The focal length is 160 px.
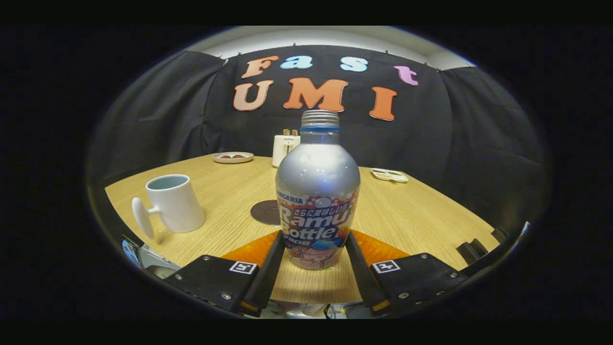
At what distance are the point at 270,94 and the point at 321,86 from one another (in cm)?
29.6

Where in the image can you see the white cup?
[175, 203]

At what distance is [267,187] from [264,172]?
0.15 m

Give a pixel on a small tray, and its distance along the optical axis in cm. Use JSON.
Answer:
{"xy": [390, 175], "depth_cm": 55.3}

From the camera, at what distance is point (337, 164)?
96 millimetres

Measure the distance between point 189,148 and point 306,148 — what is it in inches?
38.97

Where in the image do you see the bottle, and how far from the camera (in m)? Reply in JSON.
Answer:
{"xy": [316, 191], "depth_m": 0.092}

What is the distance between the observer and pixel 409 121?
0.71m

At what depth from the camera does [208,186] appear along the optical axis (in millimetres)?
343

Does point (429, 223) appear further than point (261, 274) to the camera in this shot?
Yes

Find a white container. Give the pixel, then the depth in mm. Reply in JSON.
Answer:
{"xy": [284, 148], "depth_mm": 547}

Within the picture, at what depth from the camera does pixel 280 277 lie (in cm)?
12.8

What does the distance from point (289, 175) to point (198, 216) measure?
7.47 inches

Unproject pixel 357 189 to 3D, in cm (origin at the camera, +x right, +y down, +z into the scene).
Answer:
(3.2, 0.9, 10.5)

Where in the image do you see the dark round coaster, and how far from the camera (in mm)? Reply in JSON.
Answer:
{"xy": [267, 212], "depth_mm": 259}

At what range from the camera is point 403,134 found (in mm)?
742

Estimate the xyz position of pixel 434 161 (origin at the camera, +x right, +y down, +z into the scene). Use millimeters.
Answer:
(735, -118, 720)

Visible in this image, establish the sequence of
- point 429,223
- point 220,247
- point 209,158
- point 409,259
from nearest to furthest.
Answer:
point 409,259
point 220,247
point 429,223
point 209,158

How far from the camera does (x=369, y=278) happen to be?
6.6 centimetres

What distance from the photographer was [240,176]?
0.46 meters

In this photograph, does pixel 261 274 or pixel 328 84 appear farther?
pixel 328 84

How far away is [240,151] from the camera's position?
88.9 centimetres

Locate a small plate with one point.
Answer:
[233,157]
